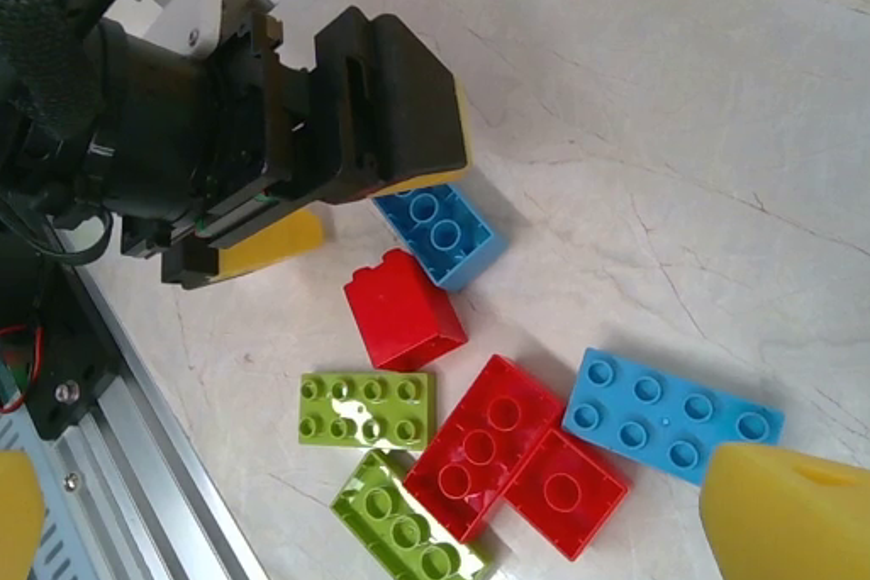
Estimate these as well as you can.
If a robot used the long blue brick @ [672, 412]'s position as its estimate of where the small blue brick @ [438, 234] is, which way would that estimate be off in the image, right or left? Right.
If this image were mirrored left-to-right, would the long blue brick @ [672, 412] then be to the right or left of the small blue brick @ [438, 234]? Left.
